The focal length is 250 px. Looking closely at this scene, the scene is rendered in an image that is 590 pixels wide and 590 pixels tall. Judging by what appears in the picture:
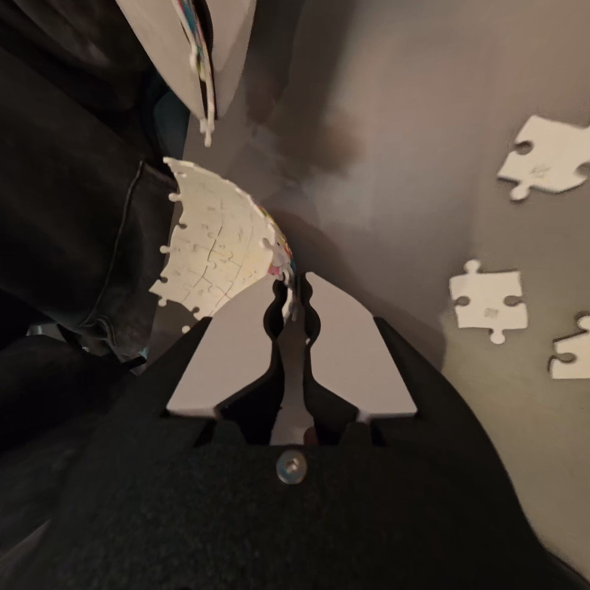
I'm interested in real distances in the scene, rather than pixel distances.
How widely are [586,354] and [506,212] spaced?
0.069 m

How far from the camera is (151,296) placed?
0.386 m

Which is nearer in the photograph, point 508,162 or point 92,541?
point 92,541

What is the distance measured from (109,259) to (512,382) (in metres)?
0.412

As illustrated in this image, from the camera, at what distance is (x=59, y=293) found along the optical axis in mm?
308

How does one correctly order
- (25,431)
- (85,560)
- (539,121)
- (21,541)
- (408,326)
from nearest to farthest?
(85,560) < (539,121) < (408,326) < (21,541) < (25,431)

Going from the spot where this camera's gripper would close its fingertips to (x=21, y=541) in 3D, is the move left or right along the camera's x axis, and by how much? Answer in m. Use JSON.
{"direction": "left", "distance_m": 0.186}

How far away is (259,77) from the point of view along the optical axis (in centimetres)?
17.1

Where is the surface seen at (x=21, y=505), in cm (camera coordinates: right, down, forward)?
(-20.4, 15.8, 18.5)

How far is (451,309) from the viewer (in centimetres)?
13.3

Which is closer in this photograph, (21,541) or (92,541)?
(92,541)

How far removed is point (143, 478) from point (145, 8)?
0.518 ft

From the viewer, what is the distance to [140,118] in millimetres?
316

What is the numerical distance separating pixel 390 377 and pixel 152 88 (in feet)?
1.441

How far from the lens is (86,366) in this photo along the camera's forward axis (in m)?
0.289

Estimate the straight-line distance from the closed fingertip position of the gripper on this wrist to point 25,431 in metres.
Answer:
0.290

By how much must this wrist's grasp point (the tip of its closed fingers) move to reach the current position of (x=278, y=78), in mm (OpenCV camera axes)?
(-10, -133, 21)

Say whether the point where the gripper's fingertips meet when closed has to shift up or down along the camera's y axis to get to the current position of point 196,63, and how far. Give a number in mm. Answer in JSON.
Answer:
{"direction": "up", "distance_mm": 91}

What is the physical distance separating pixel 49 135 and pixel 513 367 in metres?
0.422

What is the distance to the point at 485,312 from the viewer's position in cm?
12.3

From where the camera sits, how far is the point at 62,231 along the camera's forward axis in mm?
275

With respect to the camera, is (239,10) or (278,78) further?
(278,78)

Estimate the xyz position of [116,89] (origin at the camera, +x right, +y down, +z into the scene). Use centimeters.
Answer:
(-20.0, -23.1, 27.9)

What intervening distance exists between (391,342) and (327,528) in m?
0.055

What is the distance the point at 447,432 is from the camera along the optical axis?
2.32 inches

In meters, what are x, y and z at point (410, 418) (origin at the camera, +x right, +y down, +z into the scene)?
(0.029, 0.031, 0.062)

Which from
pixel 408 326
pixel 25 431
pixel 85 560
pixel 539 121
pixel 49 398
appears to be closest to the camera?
pixel 85 560
